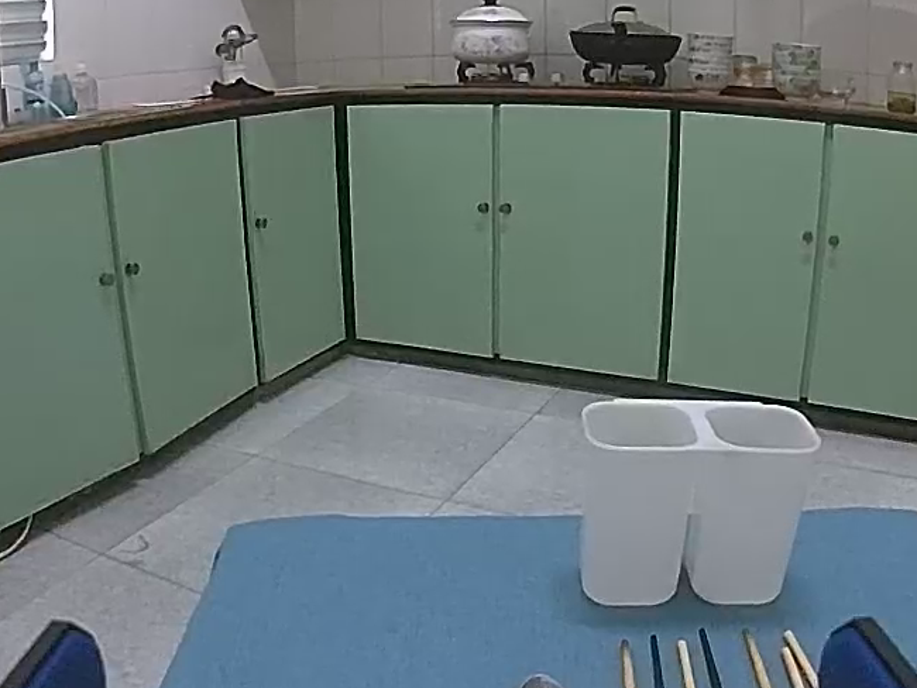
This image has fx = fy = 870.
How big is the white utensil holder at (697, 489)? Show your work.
Real size ≈ 12.9 cm
Edges: (699, 595), (701, 402)
Size in the image = √((701 − 699)² + (595 − 402)²) = 193 px
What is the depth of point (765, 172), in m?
1.88
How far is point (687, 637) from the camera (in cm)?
52.4
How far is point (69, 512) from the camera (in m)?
1.68
